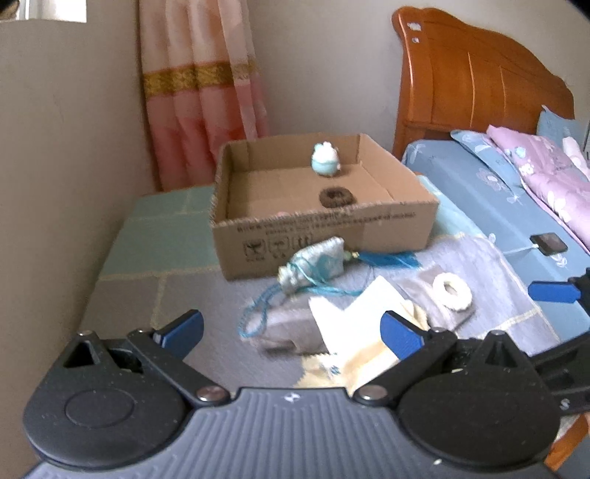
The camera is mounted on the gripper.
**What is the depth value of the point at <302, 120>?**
106.3 cm

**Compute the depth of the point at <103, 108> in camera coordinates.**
35.4 cm

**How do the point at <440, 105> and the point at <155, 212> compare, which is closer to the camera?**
The point at <155, 212>

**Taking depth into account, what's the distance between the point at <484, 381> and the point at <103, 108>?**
56.6 cm

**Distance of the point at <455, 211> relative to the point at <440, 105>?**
82.6 cm

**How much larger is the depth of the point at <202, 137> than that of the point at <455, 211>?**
24.7 cm

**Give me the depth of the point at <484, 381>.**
5.5 cm

